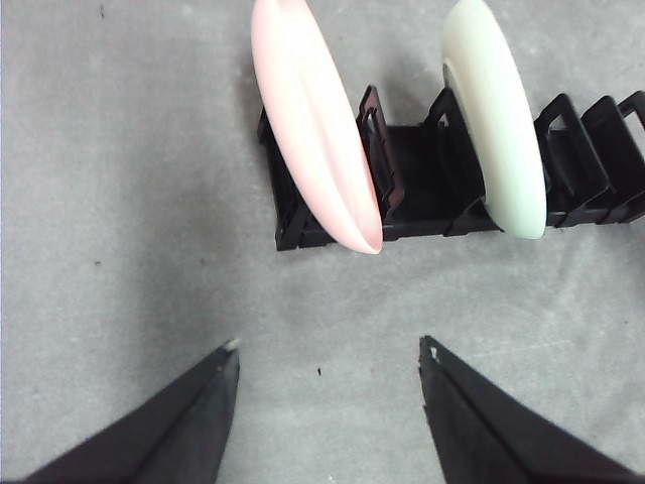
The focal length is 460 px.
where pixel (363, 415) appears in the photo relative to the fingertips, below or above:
below
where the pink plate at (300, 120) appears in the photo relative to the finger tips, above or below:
above
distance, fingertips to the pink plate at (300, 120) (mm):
166
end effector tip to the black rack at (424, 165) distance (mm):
348
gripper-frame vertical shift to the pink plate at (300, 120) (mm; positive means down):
-45
